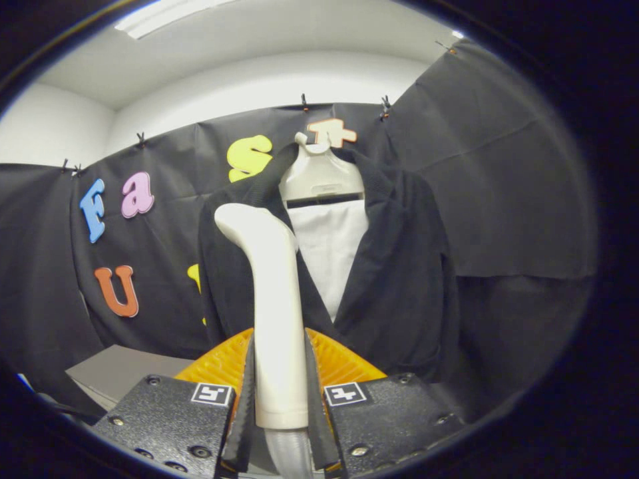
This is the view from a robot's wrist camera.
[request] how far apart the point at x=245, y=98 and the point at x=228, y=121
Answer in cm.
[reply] 19.2
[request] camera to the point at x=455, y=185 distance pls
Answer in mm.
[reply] 499
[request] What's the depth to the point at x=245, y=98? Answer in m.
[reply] 0.749
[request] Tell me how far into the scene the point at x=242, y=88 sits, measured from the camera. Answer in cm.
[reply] 75.0
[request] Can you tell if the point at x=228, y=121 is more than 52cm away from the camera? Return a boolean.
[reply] true
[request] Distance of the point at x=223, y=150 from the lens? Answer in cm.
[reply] 72.6
